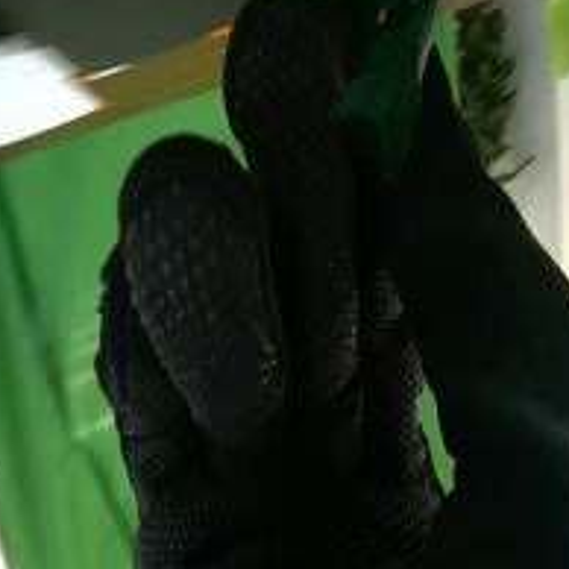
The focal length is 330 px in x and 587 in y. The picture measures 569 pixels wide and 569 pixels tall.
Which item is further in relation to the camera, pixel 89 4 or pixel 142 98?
pixel 142 98

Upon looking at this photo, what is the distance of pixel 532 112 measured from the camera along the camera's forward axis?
237.6 cm

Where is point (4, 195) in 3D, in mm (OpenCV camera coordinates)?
(-962, -173, 1130)

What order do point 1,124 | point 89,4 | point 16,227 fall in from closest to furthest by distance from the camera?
point 89,4, point 1,124, point 16,227

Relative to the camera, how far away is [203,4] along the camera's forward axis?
0.24 meters

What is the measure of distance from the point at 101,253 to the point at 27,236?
246mm

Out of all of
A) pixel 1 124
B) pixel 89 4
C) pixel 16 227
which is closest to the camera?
pixel 89 4

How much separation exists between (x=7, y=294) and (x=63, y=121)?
3.672 feet

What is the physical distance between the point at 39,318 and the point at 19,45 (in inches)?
47.46

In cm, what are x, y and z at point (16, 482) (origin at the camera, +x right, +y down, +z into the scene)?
(-97.0, 40.3, 118.5)

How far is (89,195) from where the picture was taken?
1163 millimetres

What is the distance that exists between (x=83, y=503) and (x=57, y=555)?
154mm

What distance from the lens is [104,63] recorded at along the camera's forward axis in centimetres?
25.5

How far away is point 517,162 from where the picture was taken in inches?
98.94

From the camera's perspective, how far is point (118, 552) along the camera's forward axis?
4.200 feet

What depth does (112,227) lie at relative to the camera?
1.18 meters

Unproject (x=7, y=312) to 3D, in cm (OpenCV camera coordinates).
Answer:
(-96.9, 5.5, 114.8)

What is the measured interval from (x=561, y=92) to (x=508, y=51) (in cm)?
38.9

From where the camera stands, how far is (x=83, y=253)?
117.6cm

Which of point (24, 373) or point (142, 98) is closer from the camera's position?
point (142, 98)

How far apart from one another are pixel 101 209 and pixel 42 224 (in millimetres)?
203

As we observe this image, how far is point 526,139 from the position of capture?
243.3 centimetres

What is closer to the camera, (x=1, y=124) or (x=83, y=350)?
(x=1, y=124)
